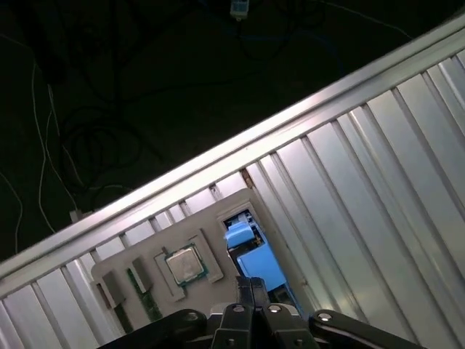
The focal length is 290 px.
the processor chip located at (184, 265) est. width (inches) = 1.3
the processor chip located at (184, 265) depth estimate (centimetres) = 30.9
